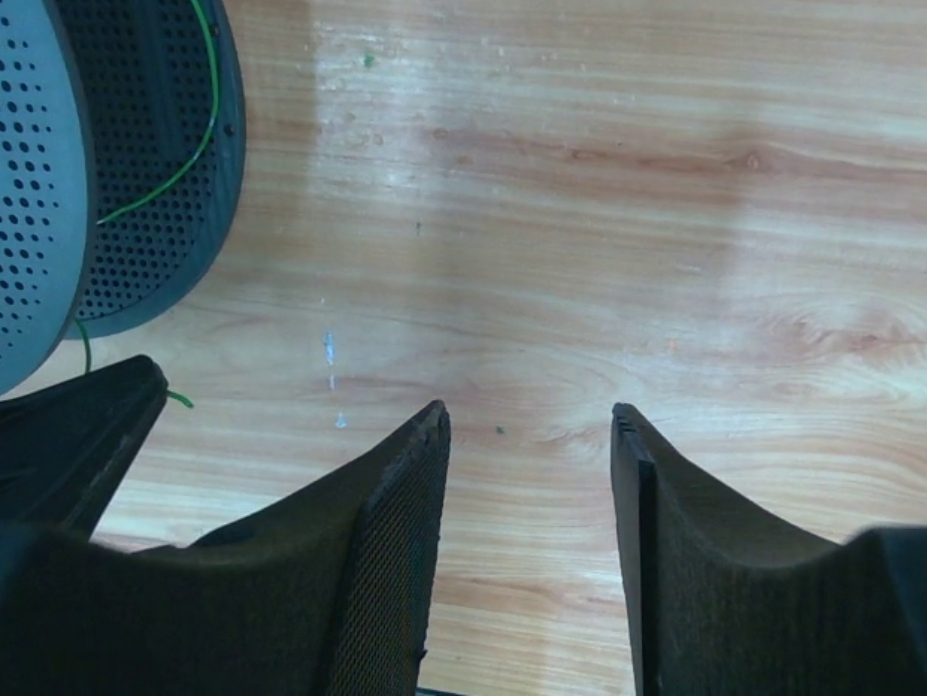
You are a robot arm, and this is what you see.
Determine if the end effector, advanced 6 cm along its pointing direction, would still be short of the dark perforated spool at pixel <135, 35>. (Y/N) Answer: Y
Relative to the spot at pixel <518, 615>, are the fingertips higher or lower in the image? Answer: higher
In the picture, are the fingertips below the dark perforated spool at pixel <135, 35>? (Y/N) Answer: Y
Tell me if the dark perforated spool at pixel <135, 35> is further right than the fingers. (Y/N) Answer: N
